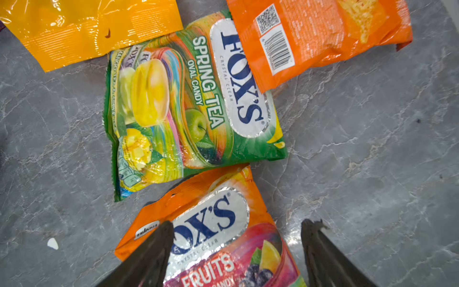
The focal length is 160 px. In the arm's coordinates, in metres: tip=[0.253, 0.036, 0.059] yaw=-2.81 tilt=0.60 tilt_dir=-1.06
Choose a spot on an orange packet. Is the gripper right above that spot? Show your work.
Orange packet: at (323, 32)
Spot straight below the gripper: (237, 216)
Gap right in the image ≈ 0.067 m
Gap up in the image ≈ 0.126 m
Image right, in the arm's axes = (cos(yaw), sin(yaw)) = (cos(-2.81), sin(-2.81)) = (-0.946, -0.326)
Image up, in the arm's axes = (-sin(yaw), cos(yaw)) = (0.326, -0.946)
Move = gap right × image right + gap up × image up = 0.067 × (-0.946, -0.326) + 0.126 × (0.326, -0.946) = (-0.022, -0.141) m
Goal = tip + move = (0.253, 0.036) + (-0.022, -0.141) = (0.231, -0.105) m
Length of the move = √((-0.022)² + (-0.141)²) = 0.143 m
Lined up (within 0.02 m)? 0.143 ≥ 0.02, so no
